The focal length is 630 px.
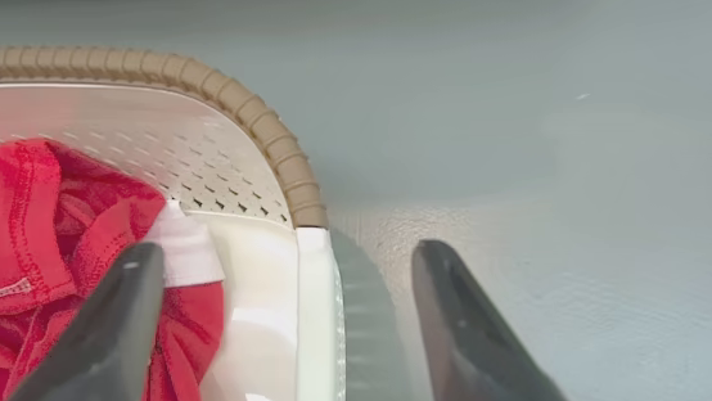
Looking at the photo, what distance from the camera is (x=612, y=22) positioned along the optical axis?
1.090 feet

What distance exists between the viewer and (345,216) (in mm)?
328

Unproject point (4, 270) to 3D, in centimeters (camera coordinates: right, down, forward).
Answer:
(-14.2, 2.8, 24.0)

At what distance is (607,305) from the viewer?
0.29 m

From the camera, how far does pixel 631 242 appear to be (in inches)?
11.84

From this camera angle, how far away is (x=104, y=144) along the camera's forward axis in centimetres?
26.6

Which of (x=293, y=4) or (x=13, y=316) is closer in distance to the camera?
(x=13, y=316)

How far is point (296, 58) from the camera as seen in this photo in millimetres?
359

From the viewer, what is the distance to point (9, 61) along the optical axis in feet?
0.74

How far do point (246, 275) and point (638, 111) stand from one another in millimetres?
206

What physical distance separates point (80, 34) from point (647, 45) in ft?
1.04

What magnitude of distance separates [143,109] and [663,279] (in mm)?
240

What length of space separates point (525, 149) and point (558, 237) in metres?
0.05

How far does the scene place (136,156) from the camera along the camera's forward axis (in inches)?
10.67

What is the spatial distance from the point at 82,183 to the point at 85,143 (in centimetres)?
1.9

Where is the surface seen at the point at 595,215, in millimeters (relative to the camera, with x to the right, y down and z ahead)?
(113, 7, 308)

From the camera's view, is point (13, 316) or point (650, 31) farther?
point (650, 31)

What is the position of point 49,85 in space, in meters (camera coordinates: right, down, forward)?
(-0.118, -0.045, 0.236)

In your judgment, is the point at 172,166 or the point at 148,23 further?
the point at 148,23

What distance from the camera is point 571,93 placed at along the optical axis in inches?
12.85

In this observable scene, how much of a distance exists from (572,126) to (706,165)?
0.06 m
